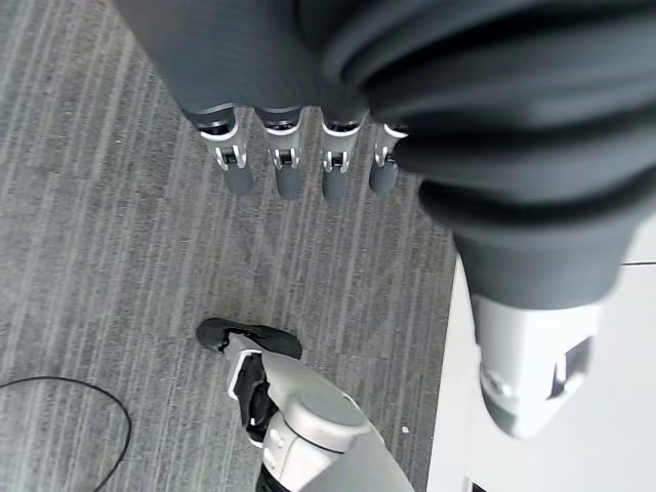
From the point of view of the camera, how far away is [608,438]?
40.9 centimetres

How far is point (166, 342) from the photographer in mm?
517

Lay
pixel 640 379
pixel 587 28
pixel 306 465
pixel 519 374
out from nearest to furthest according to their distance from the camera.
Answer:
pixel 587 28, pixel 519 374, pixel 306 465, pixel 640 379

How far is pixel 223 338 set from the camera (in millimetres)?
532

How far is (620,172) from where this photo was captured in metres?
0.040

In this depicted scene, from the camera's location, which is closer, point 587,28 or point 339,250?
point 587,28

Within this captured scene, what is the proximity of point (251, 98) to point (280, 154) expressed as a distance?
0.276 ft

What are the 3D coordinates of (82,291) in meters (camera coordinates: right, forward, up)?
(-0.379, 0.479, -0.037)

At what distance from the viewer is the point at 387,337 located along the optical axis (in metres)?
0.657

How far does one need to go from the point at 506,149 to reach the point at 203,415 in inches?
23.90

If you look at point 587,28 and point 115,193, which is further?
point 115,193

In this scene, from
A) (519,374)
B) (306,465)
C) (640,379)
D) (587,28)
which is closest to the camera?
(587,28)

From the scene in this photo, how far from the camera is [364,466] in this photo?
0.204m

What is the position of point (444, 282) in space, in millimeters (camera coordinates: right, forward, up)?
(245, 711, -36)

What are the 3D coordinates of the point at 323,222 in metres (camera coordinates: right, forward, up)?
(-0.022, 0.616, 0.085)

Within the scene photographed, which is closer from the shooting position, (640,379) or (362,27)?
(362,27)

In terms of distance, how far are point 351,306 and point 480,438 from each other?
33.8 centimetres

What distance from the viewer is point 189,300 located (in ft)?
1.737

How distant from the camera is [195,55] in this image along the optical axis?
0.062 meters

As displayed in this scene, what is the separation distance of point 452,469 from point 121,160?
818 millimetres

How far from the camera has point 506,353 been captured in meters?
0.064

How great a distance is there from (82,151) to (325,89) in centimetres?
57.7

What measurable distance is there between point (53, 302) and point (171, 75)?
556 mm
